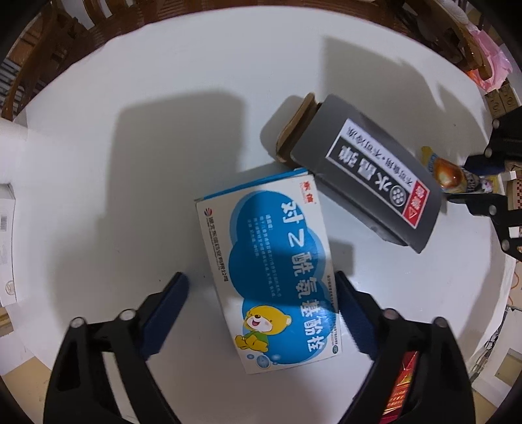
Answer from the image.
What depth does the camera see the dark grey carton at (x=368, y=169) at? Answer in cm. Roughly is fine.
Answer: Somewhere near 9 centimetres.
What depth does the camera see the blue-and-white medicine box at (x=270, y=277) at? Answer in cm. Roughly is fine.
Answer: Somewhere near 9 centimetres.
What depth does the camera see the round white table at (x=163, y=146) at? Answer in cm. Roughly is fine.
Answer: Somewhere near 11 centimetres.
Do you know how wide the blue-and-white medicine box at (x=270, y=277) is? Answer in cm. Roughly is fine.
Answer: roughly 6 centimetres
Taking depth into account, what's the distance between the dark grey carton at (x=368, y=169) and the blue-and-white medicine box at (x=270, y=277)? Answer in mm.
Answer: Close to 73 millimetres.
